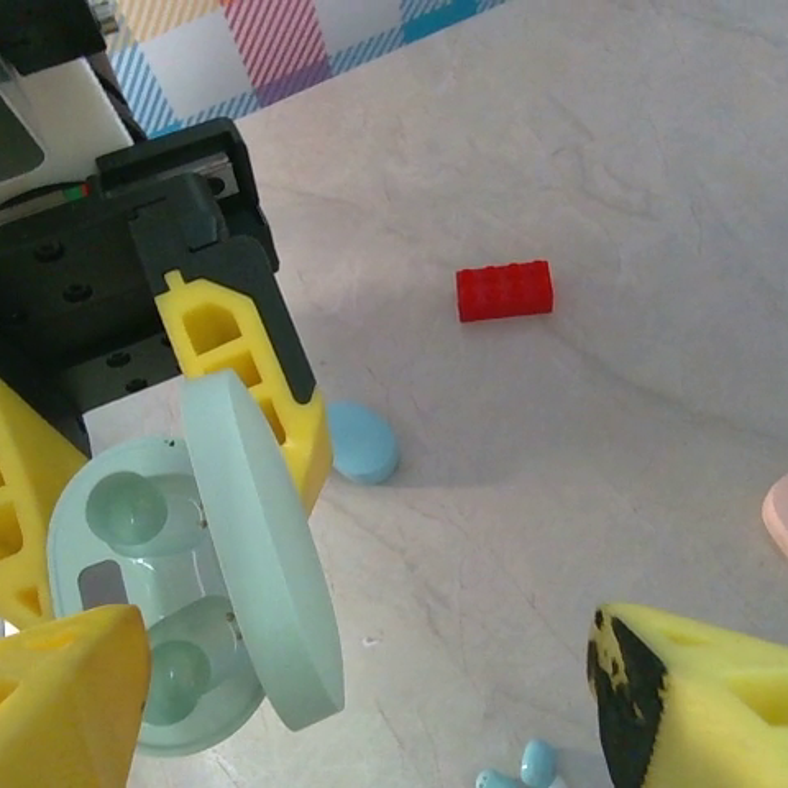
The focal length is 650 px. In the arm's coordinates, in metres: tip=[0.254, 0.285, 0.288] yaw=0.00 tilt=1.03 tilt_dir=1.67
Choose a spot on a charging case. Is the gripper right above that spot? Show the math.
Charging case: pixel (187, 529)
Going straight down, the gripper lands at: (457, 754)
Offset right in the image ≈ -0.038 m
Offset up in the image ≈ 0.026 m
Image right, in the arm's axes = (cos(yaw), sin(yaw)) = (cos(0.00), sin(0.00)) = (1.000, 0.000)
Image up, in the arm's axes = (-sin(yaw), cos(yaw)) = (0.000, 1.000)
Move = offset right × image right + offset up × image up = -0.038 × (1.000, 0.000) + 0.026 × (0.000, 1.000) = (-0.038, 0.026) m
New position = tip + move = (0.254, 0.285) + (-0.038, 0.026) = (0.216, 0.311) m
Length of the move = √((-0.038)² + 0.026²) = 0.046 m
Lined up (within 0.02 m)? 0.046 ≥ 0.02, so no
